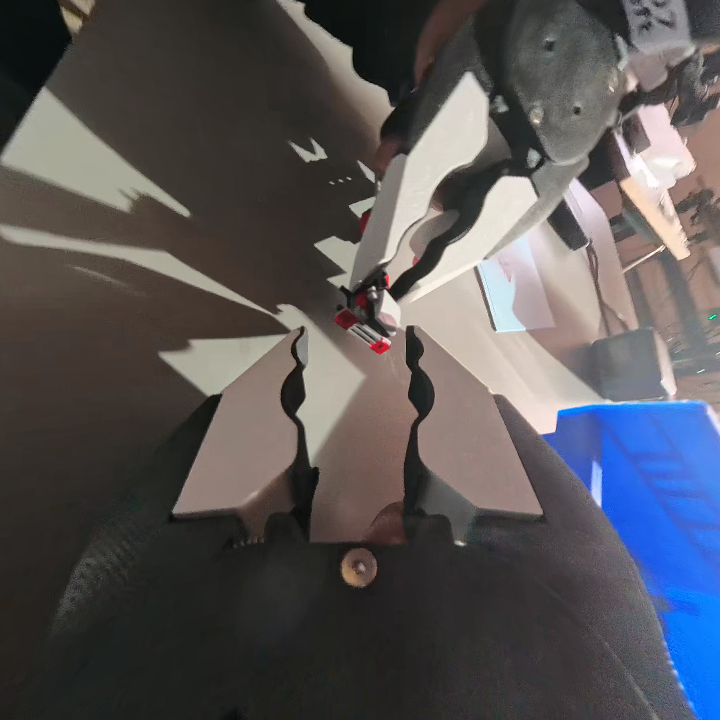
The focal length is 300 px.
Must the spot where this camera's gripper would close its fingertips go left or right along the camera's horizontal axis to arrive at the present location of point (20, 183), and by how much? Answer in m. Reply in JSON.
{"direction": "left", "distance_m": 0.120}

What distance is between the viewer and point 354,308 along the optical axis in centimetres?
14.9

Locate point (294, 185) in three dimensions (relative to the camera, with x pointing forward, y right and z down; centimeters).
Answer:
(17.9, -3.9, -10.3)

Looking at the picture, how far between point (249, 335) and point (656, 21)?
0.680 ft

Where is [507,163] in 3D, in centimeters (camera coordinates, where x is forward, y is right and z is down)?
(16.0, 7.8, -10.4)

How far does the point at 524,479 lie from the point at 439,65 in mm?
155

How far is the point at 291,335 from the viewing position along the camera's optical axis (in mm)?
124

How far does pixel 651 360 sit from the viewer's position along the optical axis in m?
0.325

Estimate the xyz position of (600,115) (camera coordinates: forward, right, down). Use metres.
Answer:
(0.145, 0.116, -0.117)

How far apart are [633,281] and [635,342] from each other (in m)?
3.461

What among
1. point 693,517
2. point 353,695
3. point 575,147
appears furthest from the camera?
point 693,517

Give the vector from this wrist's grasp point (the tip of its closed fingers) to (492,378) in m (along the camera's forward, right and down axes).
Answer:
(0.090, 0.108, 0.029)

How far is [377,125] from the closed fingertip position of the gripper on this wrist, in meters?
0.198

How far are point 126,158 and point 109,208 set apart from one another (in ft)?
0.090

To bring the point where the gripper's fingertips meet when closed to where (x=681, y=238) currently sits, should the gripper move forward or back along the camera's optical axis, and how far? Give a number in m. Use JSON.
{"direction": "forward", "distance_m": 1.097}

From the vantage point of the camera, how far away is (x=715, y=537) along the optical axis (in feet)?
0.804

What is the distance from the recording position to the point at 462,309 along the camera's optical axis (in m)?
0.245

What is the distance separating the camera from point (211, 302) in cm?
13.4

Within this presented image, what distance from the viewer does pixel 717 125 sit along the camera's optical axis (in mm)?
2872

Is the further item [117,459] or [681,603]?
[681,603]

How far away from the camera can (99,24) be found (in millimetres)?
139

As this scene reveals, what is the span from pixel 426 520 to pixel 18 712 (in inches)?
4.70

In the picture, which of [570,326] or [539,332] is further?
[570,326]

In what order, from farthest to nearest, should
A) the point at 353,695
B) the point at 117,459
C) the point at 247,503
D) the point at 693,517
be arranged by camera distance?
the point at 693,517 > the point at 117,459 > the point at 247,503 > the point at 353,695

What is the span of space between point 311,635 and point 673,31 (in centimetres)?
22.0

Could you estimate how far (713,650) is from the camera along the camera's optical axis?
277 mm

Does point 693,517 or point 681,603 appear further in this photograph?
point 681,603
